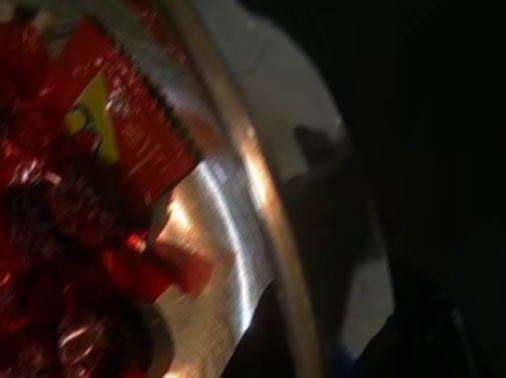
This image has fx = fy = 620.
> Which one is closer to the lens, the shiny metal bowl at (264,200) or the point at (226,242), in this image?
The shiny metal bowl at (264,200)
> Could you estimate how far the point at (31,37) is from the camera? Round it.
0.14 metres
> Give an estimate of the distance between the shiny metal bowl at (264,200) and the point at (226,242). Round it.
0.07 metres
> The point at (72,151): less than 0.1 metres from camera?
No
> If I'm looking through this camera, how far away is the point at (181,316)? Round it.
0.15 metres
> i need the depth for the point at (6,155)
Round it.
0.15 metres
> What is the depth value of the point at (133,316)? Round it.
0.15 metres
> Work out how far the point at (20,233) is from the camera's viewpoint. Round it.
0.15 metres
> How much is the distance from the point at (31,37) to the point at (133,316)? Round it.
0.07 metres
